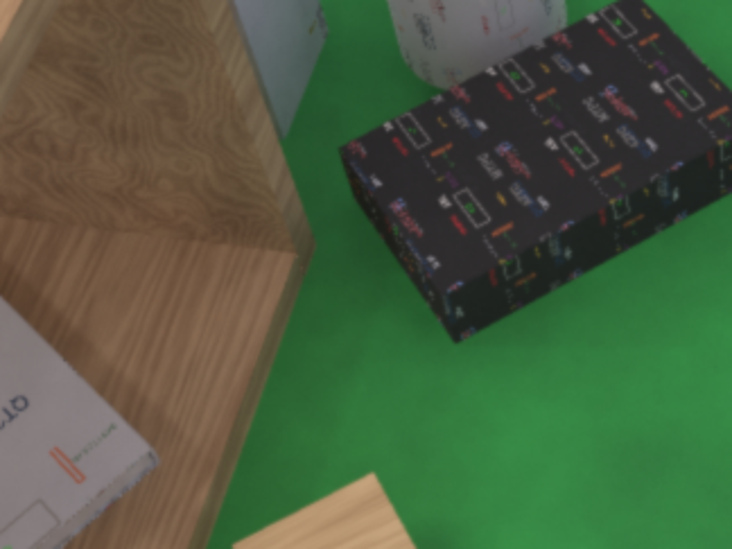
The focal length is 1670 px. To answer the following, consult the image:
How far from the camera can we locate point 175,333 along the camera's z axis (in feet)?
2.41

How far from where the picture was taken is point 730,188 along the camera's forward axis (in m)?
0.74

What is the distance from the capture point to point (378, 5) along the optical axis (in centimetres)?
85.2

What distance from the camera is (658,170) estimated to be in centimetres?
70.8

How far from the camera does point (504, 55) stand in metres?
0.78

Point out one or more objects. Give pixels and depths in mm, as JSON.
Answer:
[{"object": "box", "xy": [552, 163], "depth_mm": 721}]

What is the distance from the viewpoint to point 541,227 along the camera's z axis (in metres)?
0.70

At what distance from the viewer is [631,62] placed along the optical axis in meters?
0.75
